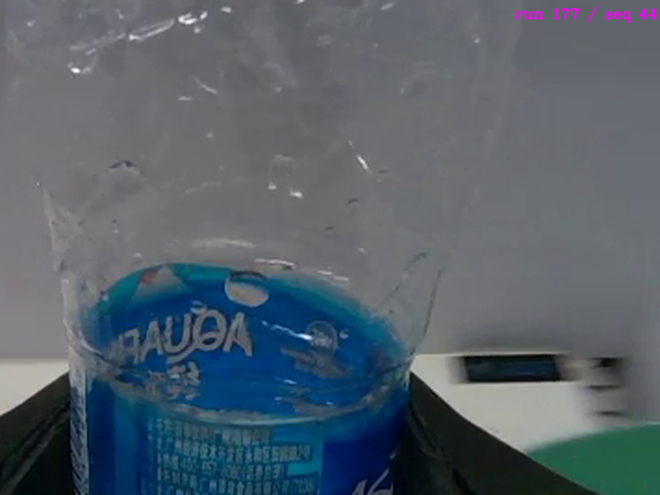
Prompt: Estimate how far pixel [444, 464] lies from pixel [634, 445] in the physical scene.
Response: 33.1 centimeters.

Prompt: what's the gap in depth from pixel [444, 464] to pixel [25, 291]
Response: 54.5 centimeters.

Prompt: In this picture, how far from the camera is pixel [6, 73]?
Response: 48.9 centimeters.

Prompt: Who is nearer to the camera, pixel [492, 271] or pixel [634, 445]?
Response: Pixel [634, 445].

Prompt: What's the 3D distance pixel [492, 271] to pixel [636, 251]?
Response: 12.2 centimeters.

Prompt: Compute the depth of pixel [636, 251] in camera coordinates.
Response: 64.3 centimeters.

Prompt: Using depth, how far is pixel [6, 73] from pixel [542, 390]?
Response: 53.3 centimeters.

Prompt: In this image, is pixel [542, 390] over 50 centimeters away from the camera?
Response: Yep.

